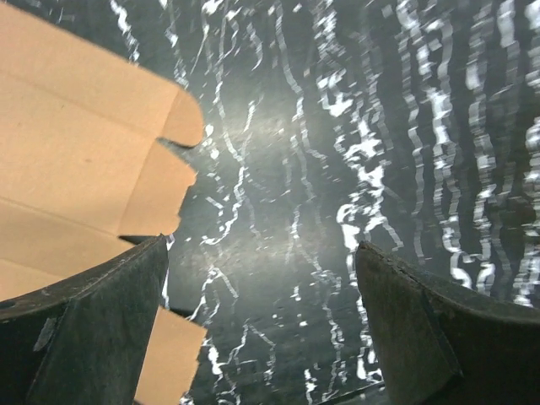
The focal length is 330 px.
Going 200 mm along the direction the fingers point: short of the cardboard at (89, 177) still?
=> no
Determine if the cardboard at (89, 177) is positioned left of the end effector.
=> yes
